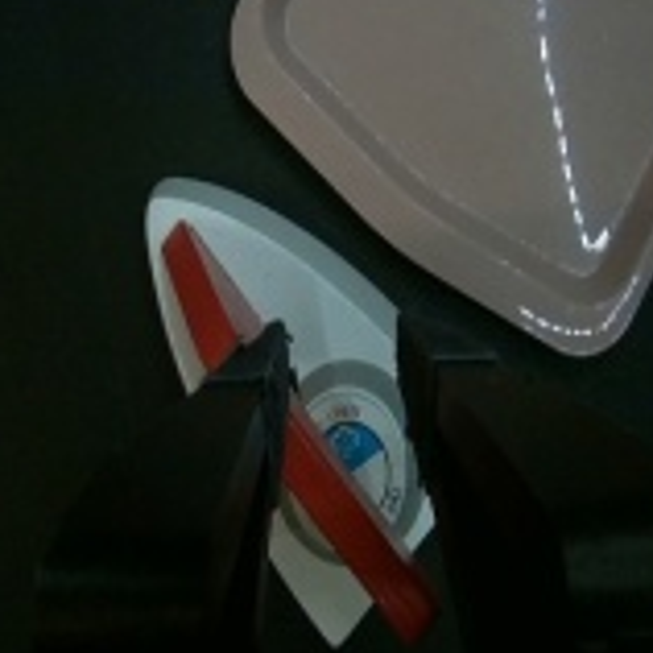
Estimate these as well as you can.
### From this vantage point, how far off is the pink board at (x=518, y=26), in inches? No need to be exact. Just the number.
8

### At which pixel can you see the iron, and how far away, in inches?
(x=307, y=316), 7 in

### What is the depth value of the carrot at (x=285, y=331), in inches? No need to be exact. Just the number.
No carrot in this image.

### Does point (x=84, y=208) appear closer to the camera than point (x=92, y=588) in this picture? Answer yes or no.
No.

